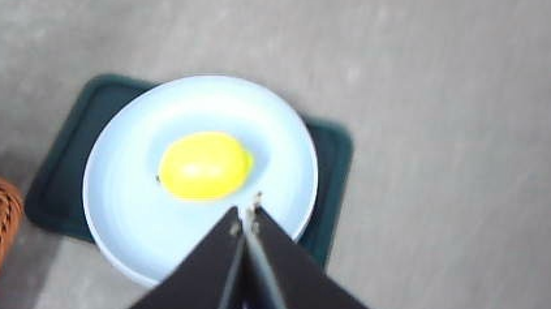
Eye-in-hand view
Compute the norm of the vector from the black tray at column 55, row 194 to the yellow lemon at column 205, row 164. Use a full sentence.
The direct distance between the black tray at column 55, row 194 and the yellow lemon at column 205, row 164 works out to 0.153m.
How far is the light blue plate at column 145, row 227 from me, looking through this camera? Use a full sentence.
Looking through the camera, the light blue plate at column 145, row 227 is about 0.505m away.
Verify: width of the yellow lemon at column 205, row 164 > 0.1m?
nope
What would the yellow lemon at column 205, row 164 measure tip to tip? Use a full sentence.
Judging from the image, the yellow lemon at column 205, row 164 is about 0.077m long.
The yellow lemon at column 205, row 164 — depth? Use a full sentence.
Looking through the camera, the yellow lemon at column 205, row 164 is about 0.477m away.
